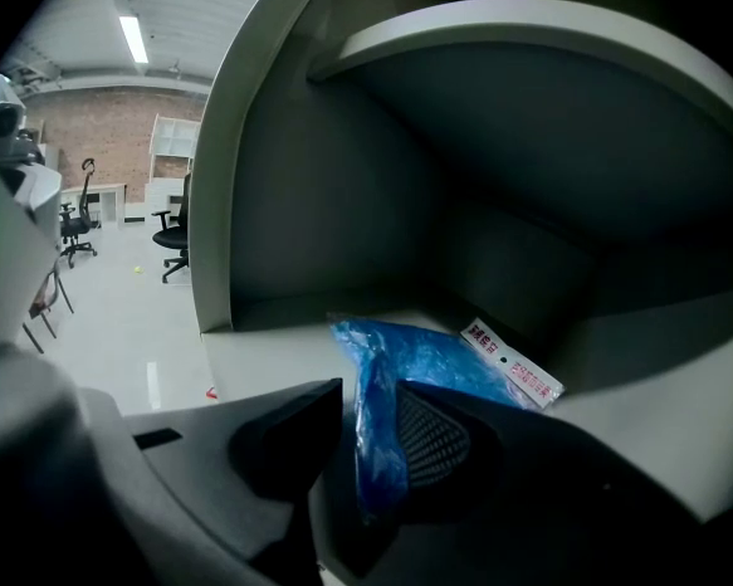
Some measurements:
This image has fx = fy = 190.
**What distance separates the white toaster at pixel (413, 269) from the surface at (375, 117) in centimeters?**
I can't find the white toaster in this picture.

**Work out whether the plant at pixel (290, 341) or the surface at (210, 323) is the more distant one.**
This photo doesn't show any plant.

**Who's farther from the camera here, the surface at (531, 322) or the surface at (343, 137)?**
Of the surface at (531, 322) and the surface at (343, 137), the more remote from the camera is the surface at (531, 322).

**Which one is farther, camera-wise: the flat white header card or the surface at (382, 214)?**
Of the flat white header card and the surface at (382, 214), the one sitting further away is the surface at (382, 214).

